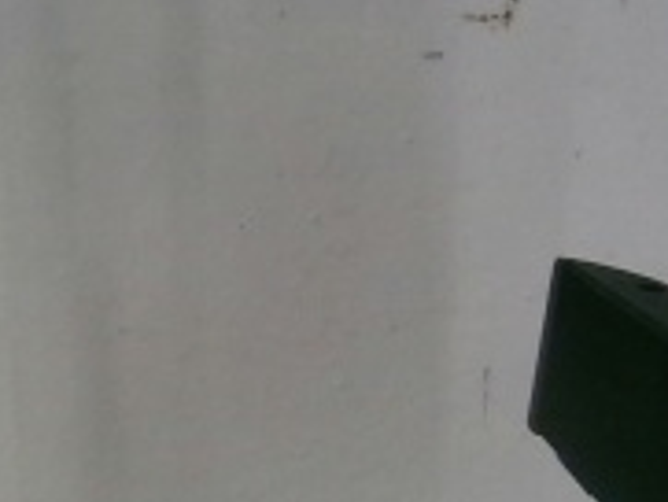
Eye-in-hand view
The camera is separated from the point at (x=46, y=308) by 0.18 meters.
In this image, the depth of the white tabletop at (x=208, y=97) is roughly 0.19 meters.
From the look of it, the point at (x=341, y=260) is 0.20 meters from the camera.
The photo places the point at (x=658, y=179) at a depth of 0.23 meters.
